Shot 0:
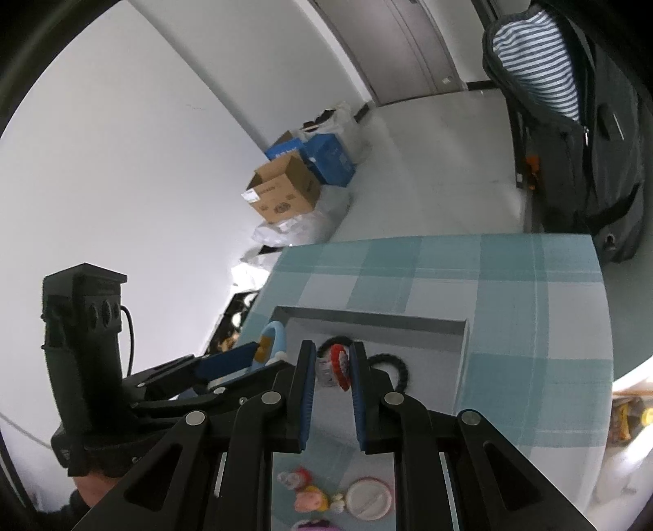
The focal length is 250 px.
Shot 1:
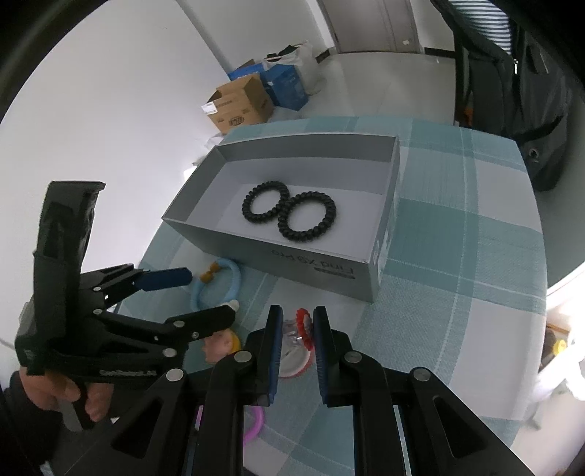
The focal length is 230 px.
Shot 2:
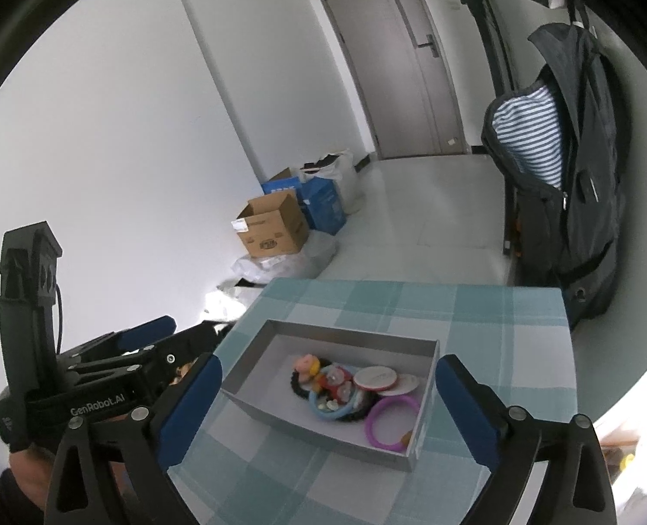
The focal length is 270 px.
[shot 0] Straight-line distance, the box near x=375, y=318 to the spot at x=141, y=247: 0.97 m.
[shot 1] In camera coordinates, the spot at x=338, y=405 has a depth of 0.06 m.
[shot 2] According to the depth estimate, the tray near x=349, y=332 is 0.23 m from the camera.
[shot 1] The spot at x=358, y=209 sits 0.18 m from the camera.
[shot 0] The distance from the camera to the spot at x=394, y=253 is 0.30 m.
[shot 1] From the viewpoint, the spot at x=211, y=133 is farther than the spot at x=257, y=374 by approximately 0.93 m.
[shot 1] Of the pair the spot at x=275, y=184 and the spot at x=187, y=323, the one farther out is the spot at x=275, y=184.
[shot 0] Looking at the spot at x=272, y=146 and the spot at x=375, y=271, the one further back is the spot at x=272, y=146.
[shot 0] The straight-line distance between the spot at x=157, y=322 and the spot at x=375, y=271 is 0.95 m.
